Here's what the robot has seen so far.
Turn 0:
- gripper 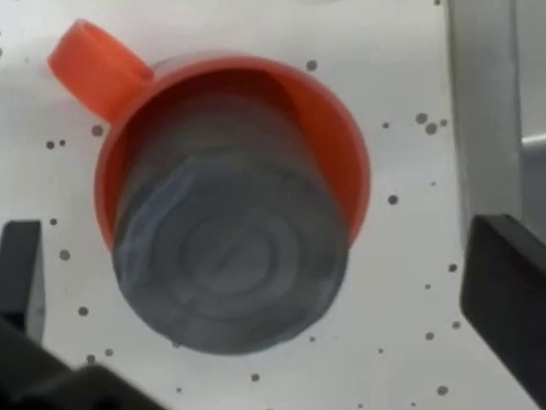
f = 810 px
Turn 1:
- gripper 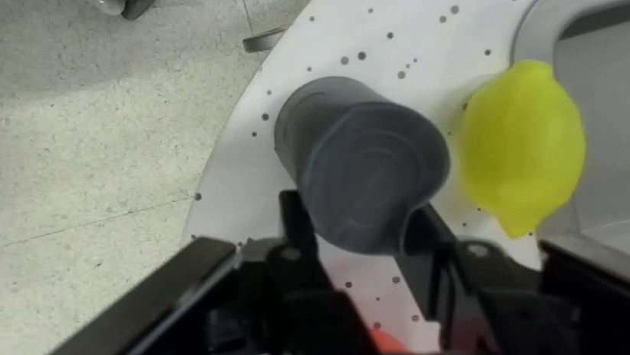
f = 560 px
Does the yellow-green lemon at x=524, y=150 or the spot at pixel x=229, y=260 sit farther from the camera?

The yellow-green lemon at x=524, y=150

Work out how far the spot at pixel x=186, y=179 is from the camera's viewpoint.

813 mm

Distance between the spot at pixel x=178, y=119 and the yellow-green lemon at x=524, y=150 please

660 mm

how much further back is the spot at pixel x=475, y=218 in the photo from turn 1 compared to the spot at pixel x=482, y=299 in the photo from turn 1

124 mm

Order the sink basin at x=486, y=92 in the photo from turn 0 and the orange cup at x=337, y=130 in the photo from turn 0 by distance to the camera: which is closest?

The orange cup

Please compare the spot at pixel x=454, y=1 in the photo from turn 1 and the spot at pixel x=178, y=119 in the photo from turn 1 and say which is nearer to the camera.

The spot at pixel x=454, y=1 in the photo from turn 1

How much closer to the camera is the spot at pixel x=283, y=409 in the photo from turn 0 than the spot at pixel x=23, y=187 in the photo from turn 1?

551 mm

